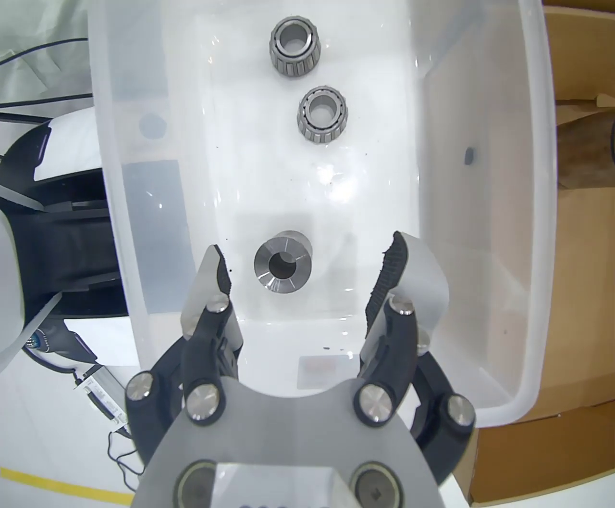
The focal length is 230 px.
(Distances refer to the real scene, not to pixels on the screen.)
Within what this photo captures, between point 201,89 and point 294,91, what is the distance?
0.252ft

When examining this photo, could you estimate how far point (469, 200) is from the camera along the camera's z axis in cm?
13.2

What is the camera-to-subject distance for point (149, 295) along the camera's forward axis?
11.5 centimetres

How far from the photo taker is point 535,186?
0.09 meters

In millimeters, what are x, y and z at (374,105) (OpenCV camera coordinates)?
(57, -108, 173)

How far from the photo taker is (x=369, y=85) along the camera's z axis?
0.561ft

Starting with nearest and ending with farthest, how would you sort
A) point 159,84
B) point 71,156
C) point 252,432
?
point 252,432
point 159,84
point 71,156

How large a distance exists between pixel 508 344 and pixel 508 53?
137 mm

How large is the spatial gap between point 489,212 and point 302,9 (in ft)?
0.65

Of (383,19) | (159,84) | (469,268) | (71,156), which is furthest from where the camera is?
(71,156)

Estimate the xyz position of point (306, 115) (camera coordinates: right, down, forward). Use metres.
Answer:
(0.005, -0.095, 0.166)

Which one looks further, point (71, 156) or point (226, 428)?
point (71, 156)

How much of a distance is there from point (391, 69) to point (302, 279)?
172mm

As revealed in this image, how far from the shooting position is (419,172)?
6.97 inches

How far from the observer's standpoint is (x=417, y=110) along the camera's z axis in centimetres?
16.9

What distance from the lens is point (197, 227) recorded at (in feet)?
0.66

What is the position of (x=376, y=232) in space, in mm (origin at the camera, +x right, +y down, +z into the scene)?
(62, -11, 188)

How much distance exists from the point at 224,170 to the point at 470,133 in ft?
0.57

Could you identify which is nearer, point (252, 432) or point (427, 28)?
point (252, 432)

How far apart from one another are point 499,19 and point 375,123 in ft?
0.30

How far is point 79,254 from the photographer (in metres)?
0.47

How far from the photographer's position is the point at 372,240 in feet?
0.62
